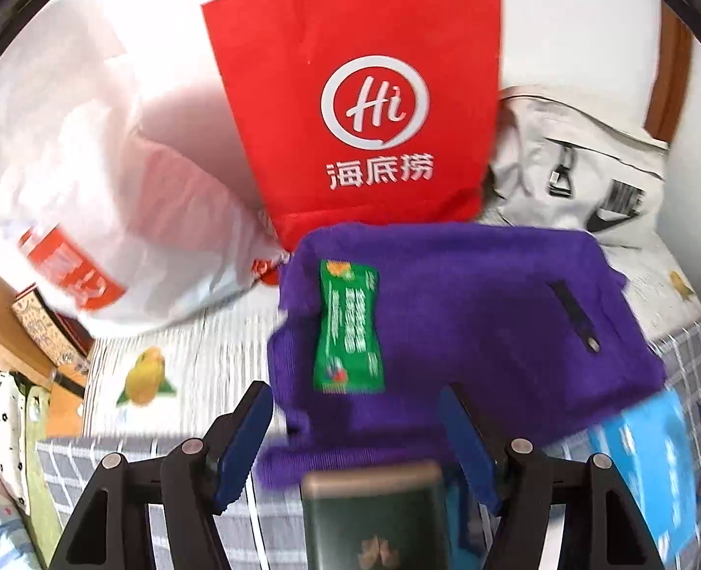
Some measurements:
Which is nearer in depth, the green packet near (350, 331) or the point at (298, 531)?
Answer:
the point at (298, 531)
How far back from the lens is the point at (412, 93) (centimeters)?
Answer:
20.2 centimeters
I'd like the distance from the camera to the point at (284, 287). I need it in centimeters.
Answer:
25.4 centimeters
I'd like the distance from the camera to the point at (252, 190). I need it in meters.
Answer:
0.302 meters
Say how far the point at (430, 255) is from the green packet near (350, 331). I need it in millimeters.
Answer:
114 millimeters
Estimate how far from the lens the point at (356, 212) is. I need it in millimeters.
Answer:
294 millimeters
